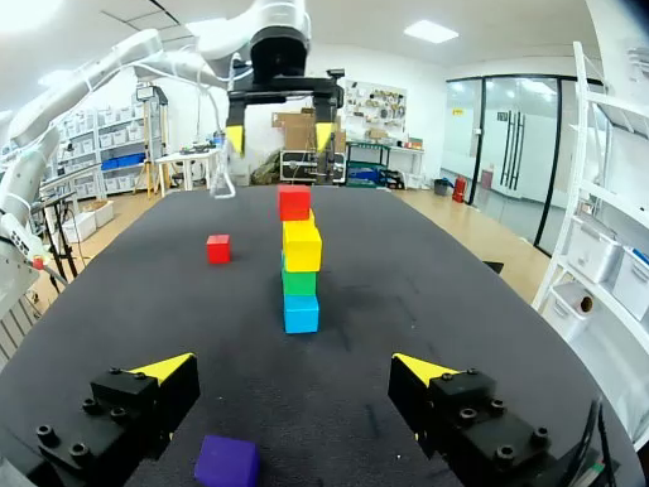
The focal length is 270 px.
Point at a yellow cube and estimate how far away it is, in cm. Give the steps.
Location: (302, 245)
Opposite edges: (283, 243), (321, 243)
Apparent span = 321 - 283 = 38 px
True span ≈ 3.1 cm
Depth = focal length · true span / apparent span = 270 · 3.1 / 38 = 22.0 cm
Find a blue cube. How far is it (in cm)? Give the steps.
Location: (302, 310)
Opposite edges: (301, 295), (301, 332)
Apparent span = 332 - 295 = 37 px
True span ≈ 3.5 cm
Depth = focal length · true span / apparent span = 270 · 3.5 / 37 = 25.5 cm
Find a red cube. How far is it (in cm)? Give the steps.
Location: (293, 197)
Opposite edges: (278, 203), (309, 203)
Apparent span = 309 - 278 = 31 px
True span ≈ 3.0 cm
Depth = focal length · true span / apparent span = 270 · 3.0 / 31 = 26.1 cm
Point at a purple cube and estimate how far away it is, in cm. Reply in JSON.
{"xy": [226, 468], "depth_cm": 10.6}
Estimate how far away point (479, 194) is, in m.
3.707
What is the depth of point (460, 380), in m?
0.066
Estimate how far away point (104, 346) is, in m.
0.205
